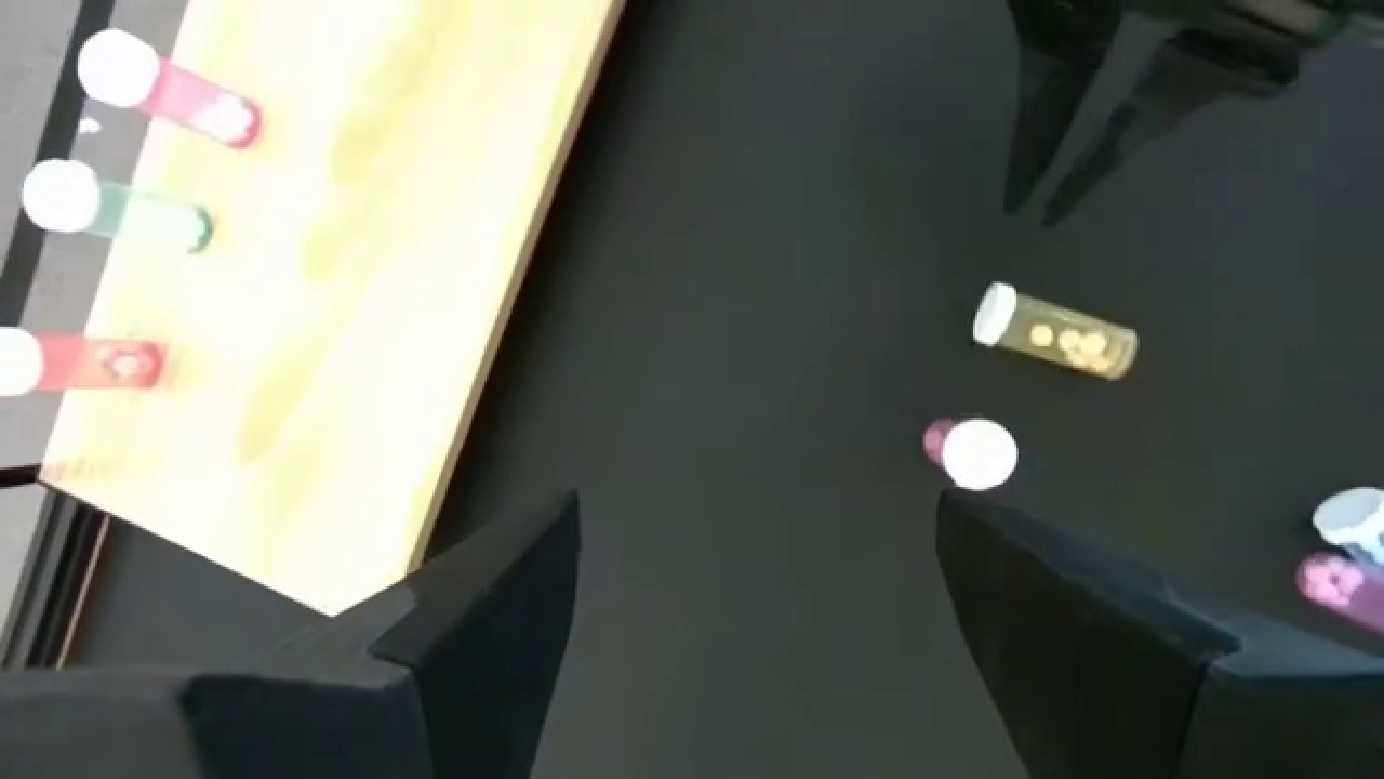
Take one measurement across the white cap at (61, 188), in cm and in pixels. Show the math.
Actual size ~ 2.7 cm
Opposite edges: (61, 161), (61, 230)
Size in pixels = 230 - 161 = 69 px
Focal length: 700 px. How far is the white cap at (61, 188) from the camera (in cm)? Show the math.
Distance from the camera = focal length * actual size / size in pixels = 700 * 2.7 / 69 = 27.4 cm
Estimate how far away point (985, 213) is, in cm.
32.4
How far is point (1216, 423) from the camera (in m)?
0.312
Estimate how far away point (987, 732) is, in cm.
32.9
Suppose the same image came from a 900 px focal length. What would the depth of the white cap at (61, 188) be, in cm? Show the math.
Distance from the camera = focal length * actual size / size in pixels = 900 * 2.7 / 69 = 35.2 cm
